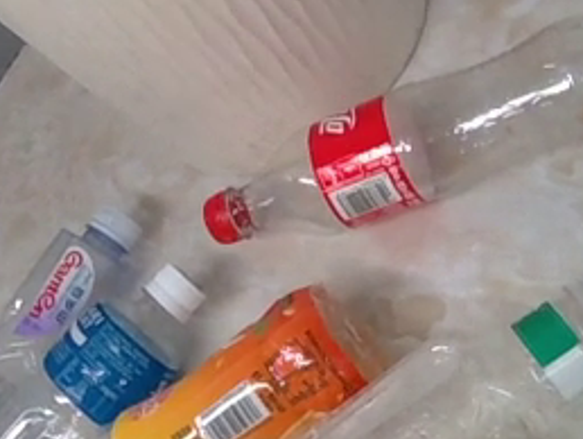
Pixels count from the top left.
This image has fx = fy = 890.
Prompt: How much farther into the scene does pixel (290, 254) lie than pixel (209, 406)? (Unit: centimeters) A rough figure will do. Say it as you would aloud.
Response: Ten centimetres.

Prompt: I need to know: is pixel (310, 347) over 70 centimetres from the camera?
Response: No.

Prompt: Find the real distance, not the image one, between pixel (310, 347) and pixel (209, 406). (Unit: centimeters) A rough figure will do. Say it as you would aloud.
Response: Six centimetres.

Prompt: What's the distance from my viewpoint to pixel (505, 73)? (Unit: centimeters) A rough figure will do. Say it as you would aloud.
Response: Forty-five centimetres.

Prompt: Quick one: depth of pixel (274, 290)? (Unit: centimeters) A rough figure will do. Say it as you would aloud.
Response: Fifty-two centimetres.

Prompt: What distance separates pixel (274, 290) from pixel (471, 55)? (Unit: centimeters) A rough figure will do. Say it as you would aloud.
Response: Eighteen centimetres.

